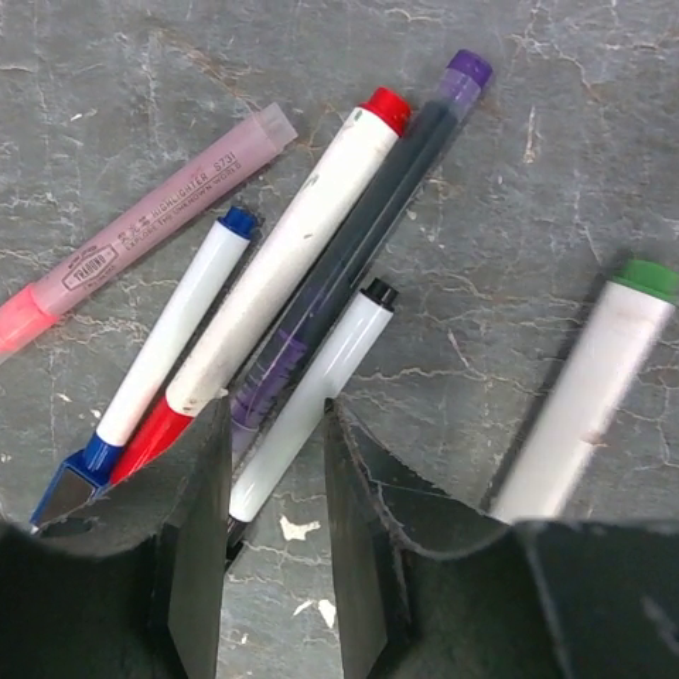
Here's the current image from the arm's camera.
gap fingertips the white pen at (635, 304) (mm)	85
